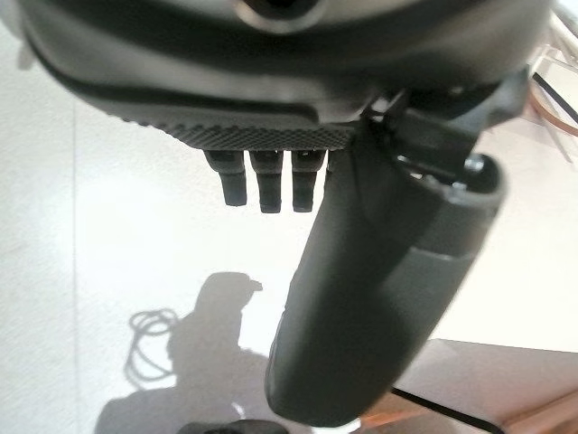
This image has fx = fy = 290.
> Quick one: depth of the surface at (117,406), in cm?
The camera is 44.3 cm from the surface at (117,406).
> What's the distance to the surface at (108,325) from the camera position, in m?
Close to 0.478 m.
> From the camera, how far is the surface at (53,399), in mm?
The surface at (53,399) sits about 423 mm away.
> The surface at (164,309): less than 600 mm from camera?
Yes.
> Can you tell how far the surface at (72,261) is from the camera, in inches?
Roughly 19.6 in.
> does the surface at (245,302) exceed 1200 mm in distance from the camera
No.
